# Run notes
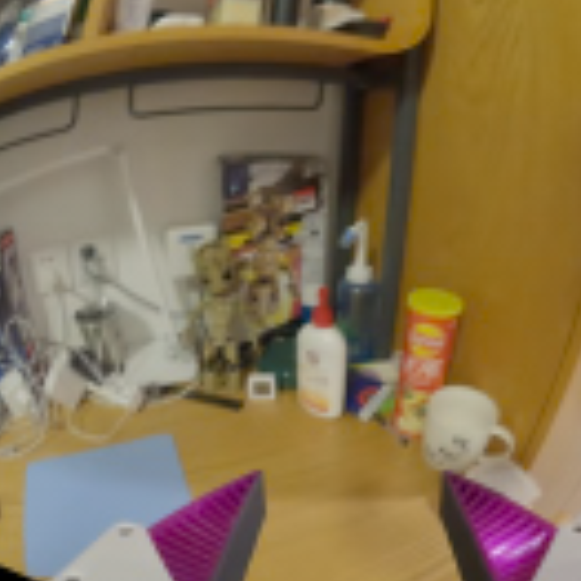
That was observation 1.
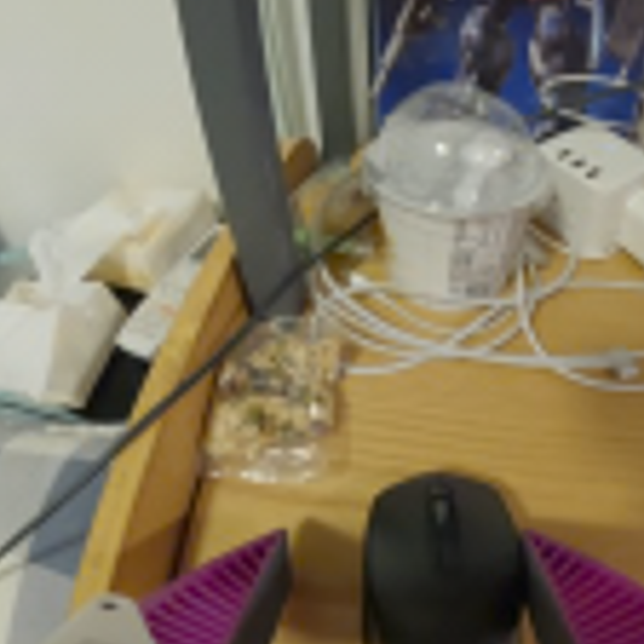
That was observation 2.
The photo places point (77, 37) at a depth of 15.8 inches.
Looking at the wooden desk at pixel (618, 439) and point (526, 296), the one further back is point (526, 296).
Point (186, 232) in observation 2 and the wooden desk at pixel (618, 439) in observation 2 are 15.5 inches apart.
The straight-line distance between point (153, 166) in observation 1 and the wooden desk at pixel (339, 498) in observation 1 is 23.9 inches.
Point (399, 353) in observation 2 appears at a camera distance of 10.3 inches.
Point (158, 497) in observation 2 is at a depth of 7.9 inches.
